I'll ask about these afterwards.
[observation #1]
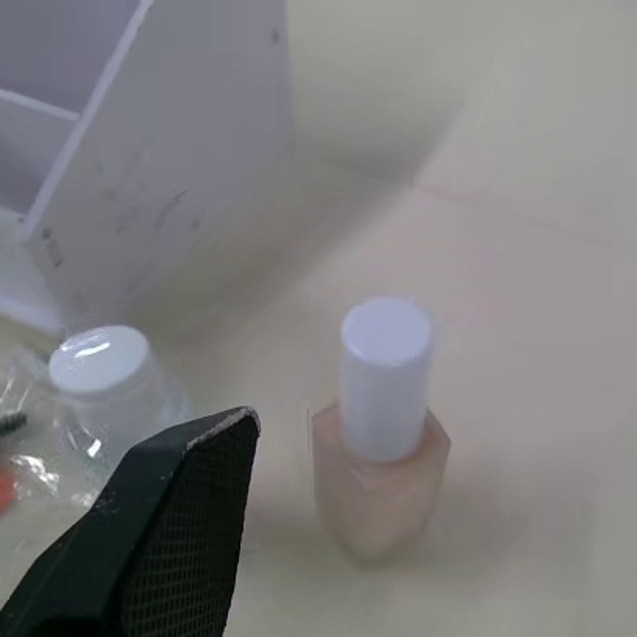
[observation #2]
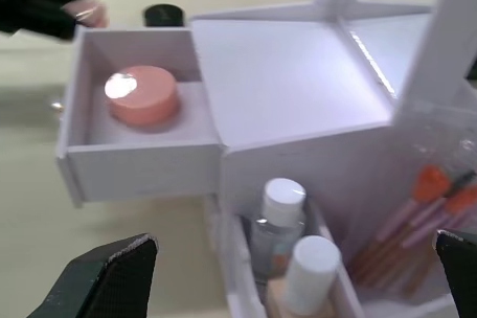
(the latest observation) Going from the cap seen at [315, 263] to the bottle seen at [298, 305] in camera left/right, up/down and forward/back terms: 0.6 centimetres to the left, 2.6 centimetres down and 2.3 centimetres forward.
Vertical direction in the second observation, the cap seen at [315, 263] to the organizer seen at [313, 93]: up.
